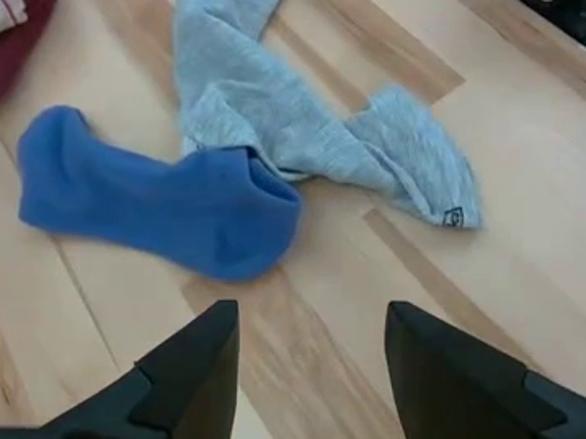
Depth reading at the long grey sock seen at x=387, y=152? Around 9.8 inches.
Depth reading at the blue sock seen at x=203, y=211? Around 9.5 inches.
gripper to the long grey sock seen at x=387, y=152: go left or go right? Right.
